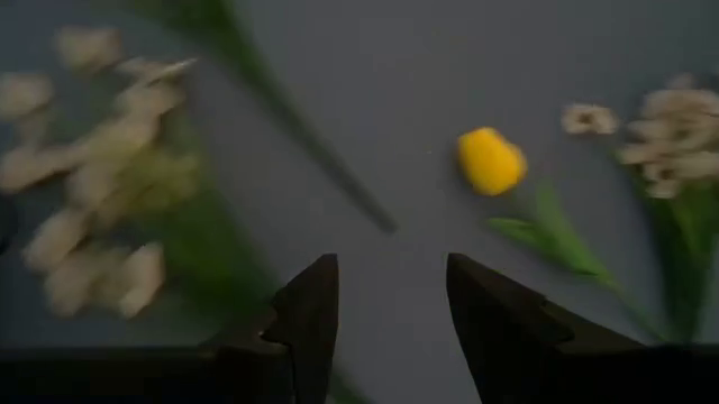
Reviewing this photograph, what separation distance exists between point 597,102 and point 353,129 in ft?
0.68

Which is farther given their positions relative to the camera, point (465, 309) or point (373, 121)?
point (373, 121)

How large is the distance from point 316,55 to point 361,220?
0.11 metres

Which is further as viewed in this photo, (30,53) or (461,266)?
(30,53)

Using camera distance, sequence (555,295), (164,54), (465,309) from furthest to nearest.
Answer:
1. (555,295)
2. (164,54)
3. (465,309)

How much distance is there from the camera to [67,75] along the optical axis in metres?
0.20

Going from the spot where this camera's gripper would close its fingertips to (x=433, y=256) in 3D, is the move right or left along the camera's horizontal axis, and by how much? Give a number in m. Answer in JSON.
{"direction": "right", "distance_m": 0.038}

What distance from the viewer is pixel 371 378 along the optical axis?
23.0 centimetres

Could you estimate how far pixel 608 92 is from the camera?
0.30 metres

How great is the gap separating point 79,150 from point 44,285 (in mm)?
73

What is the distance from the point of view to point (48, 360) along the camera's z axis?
0.03m

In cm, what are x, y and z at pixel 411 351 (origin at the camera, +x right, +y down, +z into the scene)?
(3.3, 9.6, 23.8)

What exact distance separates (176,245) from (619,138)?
33.6 centimetres

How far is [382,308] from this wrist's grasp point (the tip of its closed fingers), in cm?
13.5

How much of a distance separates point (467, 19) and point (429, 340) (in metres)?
0.23

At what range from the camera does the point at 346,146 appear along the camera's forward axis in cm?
24.0

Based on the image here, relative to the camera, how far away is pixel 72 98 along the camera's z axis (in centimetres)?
20.1

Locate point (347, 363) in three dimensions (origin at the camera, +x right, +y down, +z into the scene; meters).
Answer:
(-0.009, 0.099, 0.227)

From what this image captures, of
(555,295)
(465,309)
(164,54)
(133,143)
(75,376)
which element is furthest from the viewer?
(555,295)

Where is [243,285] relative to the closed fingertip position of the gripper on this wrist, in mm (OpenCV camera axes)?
(-80, 28, 104)

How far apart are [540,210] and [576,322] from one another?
225mm

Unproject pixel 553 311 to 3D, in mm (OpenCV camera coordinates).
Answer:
(36, 20, 68)

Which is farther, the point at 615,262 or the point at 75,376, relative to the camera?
the point at 615,262

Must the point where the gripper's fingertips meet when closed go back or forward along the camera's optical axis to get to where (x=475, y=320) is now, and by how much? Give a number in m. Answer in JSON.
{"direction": "back", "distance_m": 0.027}

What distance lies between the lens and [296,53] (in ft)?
0.78

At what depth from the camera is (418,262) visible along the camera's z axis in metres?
0.24

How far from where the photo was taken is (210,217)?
0.21 m
